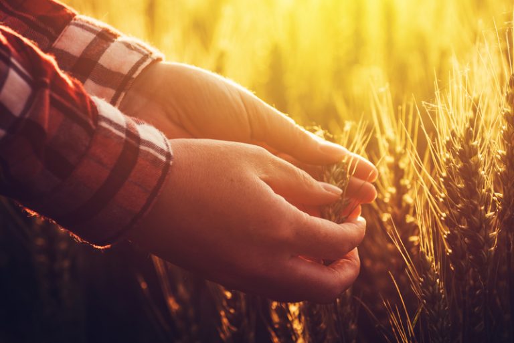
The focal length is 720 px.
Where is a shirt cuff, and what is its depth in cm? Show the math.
Pixel: (112, 178)
Edges: (79, 237), (146, 124)
Span in the image = sqrt((146 - 79)**2 + (237 - 124)**2) = 131 px
Actual span ~ 9.5 cm
Distance = focal length * actual span / span in the image = 720 * 9.5 / 131 = 52.2 cm
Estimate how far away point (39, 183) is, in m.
0.50
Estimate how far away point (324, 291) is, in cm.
55.6
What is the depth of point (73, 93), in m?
0.51
